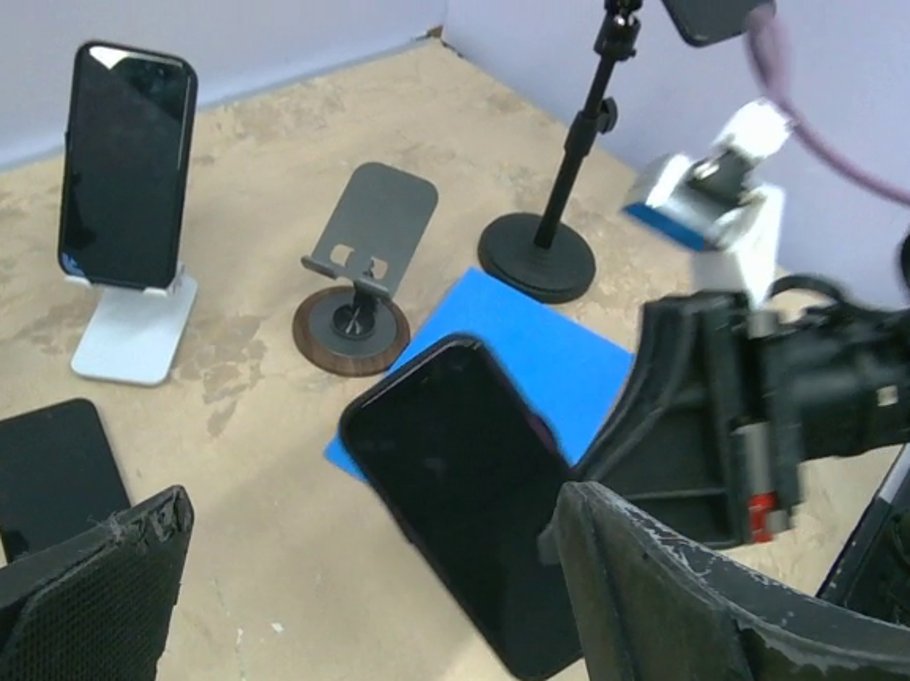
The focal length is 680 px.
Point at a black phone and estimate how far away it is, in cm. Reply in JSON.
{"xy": [136, 85], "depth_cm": 42.5}
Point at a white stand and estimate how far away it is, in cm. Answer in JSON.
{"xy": [136, 327], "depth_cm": 50.0}
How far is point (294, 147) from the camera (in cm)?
68.7
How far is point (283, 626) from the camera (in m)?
0.396
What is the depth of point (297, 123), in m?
0.715
